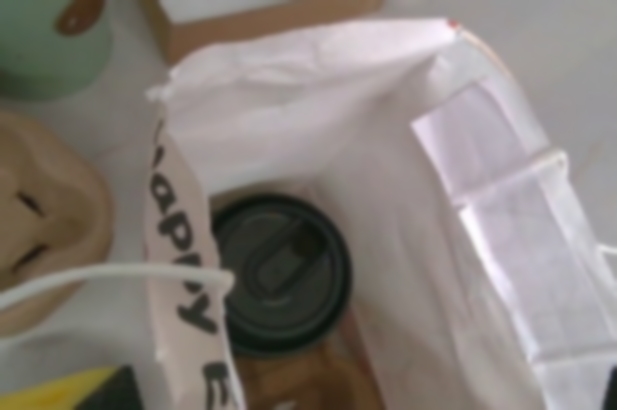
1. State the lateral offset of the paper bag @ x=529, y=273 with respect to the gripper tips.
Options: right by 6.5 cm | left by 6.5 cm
right by 6.5 cm
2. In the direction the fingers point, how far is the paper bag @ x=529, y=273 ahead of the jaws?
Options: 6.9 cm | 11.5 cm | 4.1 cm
11.5 cm
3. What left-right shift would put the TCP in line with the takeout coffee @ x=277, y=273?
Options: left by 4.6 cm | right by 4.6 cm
left by 4.6 cm
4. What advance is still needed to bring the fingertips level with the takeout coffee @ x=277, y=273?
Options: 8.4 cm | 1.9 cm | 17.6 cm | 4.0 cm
17.6 cm
